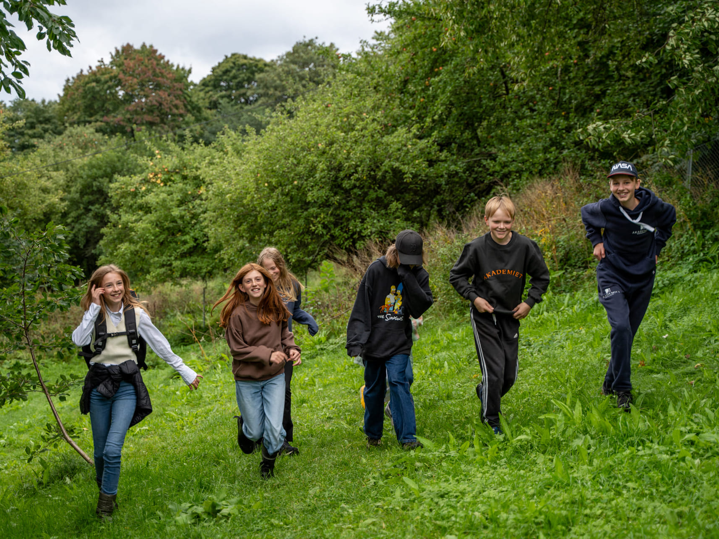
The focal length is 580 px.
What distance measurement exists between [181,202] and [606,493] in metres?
25.2

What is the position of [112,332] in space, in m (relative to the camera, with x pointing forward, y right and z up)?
(4.67, -1.97, -0.50)

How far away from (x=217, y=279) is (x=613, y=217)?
21569mm

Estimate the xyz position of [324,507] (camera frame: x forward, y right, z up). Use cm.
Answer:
(421, -25, -172)

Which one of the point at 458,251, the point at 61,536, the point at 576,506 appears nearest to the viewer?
the point at 576,506

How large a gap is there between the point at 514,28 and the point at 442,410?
739cm

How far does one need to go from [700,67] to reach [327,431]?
24.1ft

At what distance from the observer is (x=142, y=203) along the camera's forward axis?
27862mm

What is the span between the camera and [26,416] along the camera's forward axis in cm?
1168

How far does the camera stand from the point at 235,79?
2149 inches

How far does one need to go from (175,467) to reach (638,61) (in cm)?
897

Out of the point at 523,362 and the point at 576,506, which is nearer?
the point at 576,506

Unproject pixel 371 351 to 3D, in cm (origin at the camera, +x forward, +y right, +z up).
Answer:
(503, 10, -71)

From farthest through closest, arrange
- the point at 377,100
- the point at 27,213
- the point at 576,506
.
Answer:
the point at 27,213, the point at 377,100, the point at 576,506

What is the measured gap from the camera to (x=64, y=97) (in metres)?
50.4

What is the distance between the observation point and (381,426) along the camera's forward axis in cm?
526

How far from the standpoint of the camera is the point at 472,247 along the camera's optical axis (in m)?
4.95

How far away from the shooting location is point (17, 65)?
17.2ft

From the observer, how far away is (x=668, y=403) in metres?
4.77

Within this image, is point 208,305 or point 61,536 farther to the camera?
point 208,305

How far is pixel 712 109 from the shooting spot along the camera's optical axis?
28.7 ft

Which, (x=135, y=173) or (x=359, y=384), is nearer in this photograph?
(x=359, y=384)

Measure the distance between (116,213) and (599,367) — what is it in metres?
30.9
